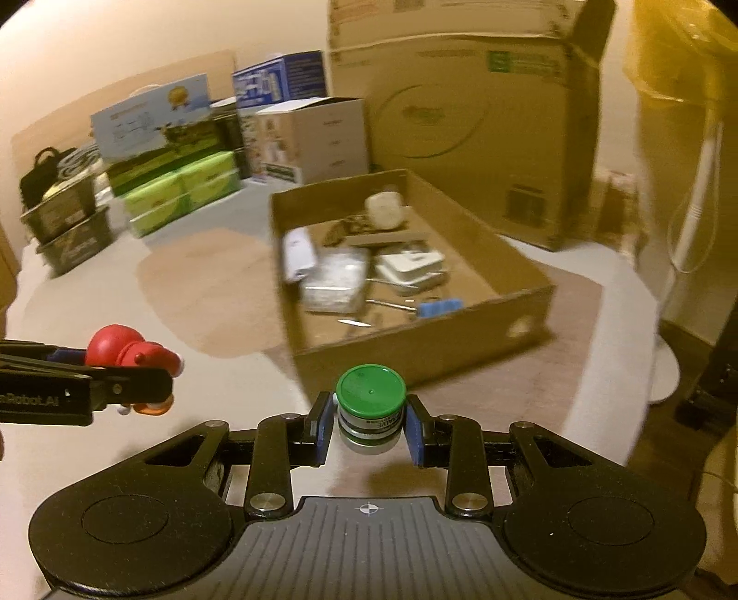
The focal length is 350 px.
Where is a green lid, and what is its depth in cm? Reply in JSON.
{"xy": [371, 404], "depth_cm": 12.3}
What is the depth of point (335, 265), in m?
0.364
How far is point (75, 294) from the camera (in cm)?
45.3
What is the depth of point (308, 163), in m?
0.466
